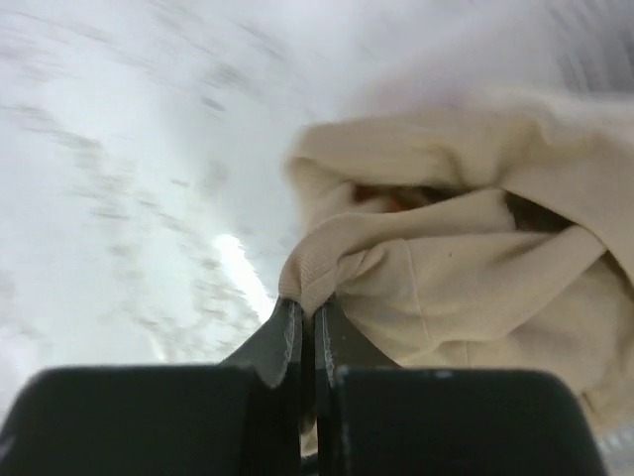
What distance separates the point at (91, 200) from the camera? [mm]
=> 398mm.
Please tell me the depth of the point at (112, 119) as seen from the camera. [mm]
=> 380mm.
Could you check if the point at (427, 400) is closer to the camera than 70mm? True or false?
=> True.
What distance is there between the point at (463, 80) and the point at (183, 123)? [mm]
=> 261mm.
